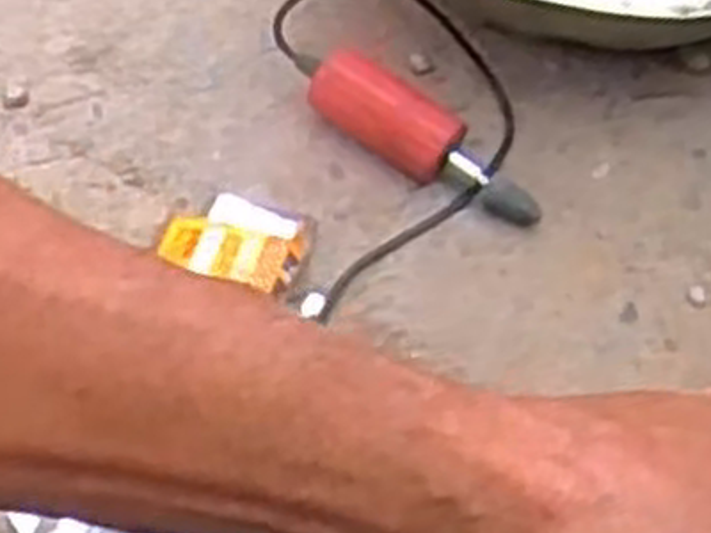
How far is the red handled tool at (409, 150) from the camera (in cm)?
80.9
